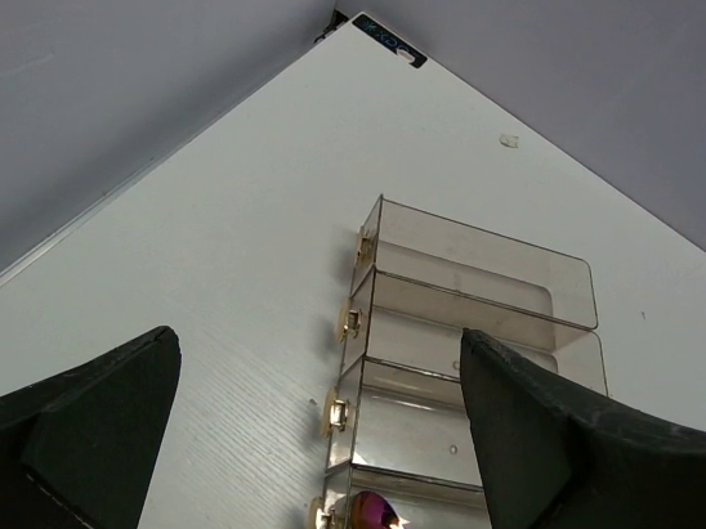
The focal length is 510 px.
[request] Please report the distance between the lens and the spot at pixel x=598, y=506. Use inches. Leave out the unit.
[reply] 2.7
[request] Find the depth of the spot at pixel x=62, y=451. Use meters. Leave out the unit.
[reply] 0.085
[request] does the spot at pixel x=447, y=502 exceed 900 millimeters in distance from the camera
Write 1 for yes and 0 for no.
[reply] 0
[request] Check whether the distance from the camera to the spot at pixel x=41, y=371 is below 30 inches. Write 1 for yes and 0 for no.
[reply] 1
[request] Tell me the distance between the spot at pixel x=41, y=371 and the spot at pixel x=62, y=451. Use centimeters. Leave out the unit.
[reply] 33.8
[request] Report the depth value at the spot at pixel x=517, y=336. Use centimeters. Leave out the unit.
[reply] 49.8
